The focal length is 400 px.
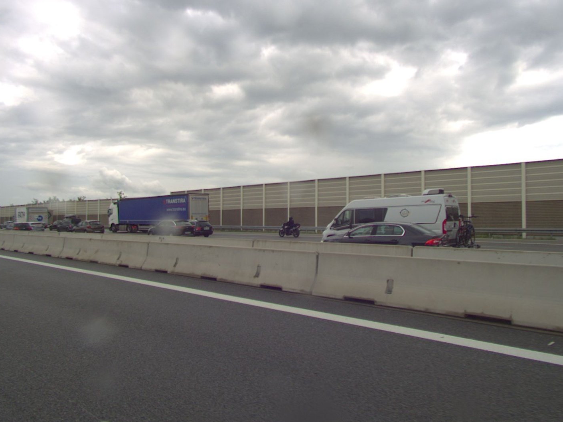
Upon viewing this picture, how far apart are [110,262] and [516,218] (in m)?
31.2

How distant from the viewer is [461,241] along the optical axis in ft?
41.4

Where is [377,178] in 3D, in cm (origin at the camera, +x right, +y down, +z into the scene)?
(957, -319, 4019)

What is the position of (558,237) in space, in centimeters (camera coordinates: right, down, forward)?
(2069, 189, 3024)

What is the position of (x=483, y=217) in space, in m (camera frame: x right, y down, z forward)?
(7.87, 0.26, 15.73)

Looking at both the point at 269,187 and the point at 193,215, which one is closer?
the point at 193,215

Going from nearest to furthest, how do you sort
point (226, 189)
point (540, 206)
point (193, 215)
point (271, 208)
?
point (540, 206) < point (193, 215) < point (271, 208) < point (226, 189)

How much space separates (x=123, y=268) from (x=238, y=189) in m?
41.3

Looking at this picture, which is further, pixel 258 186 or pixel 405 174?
pixel 258 186

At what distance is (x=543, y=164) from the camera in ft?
102

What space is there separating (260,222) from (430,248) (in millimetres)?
40020

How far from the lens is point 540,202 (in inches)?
1224

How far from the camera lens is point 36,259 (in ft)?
51.0

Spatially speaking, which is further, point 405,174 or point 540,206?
point 405,174

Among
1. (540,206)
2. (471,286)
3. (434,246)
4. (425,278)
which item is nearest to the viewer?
(471,286)

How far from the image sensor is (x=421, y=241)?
1279 centimetres

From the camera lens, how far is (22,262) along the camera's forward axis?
14.5 metres

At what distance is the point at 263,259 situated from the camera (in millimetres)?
8524

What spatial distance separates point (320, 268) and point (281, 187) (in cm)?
4088

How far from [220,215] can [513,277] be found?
166 ft

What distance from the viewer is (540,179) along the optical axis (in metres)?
31.3

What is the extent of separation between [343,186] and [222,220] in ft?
63.5

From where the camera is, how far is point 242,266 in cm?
892
